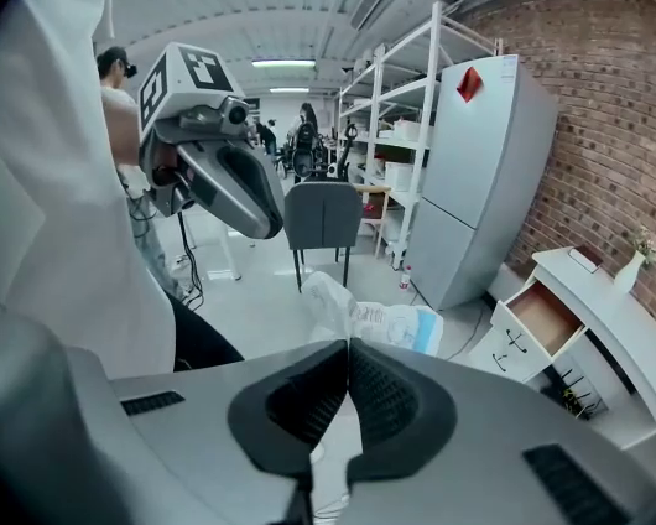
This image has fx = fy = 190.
> Give me the depth of the surface at (x=328, y=105). Report lengths in feet.
17.2 feet.
> The surface at (x=245, y=318) nearer to the lens than the surface at (x=473, y=269)? Reply YES or NO.
NO.
> From where the camera stands, is the surface at (x=281, y=255) or the surface at (x=449, y=211) closer?
The surface at (x=449, y=211).
